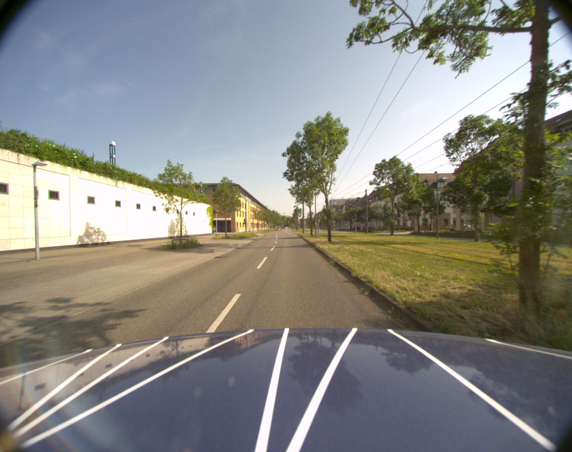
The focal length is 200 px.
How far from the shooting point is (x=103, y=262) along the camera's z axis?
9540mm

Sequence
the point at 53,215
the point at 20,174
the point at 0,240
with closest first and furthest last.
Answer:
1. the point at 0,240
2. the point at 20,174
3. the point at 53,215

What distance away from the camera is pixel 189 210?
30443mm

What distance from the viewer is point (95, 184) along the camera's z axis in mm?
15768

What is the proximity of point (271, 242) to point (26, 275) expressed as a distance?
17.0 m

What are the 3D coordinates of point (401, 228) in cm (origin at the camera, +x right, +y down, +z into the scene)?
(3039, 9, 5334)

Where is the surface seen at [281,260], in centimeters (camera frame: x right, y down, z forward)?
(-26, 162, 996)

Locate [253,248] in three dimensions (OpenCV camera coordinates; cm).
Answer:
(-274, 165, 1631)

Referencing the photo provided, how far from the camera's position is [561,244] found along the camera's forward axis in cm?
217

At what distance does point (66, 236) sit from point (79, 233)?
0.89 meters

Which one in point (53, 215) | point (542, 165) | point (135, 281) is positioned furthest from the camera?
point (53, 215)

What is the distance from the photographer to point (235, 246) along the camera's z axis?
17.8 meters

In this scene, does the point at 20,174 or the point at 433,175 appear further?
the point at 433,175

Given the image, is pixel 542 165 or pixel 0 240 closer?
pixel 542 165

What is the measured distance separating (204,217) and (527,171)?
124ft

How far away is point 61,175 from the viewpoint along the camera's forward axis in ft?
43.8

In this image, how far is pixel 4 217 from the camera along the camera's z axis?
10672 millimetres

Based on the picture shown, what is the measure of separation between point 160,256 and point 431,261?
13.6 meters

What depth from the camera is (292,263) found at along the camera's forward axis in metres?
8.97

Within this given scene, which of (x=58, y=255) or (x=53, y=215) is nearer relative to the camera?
(x=58, y=255)

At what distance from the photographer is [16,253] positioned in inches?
437

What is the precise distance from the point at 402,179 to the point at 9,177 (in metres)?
32.2

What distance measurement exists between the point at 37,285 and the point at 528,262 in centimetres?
1092
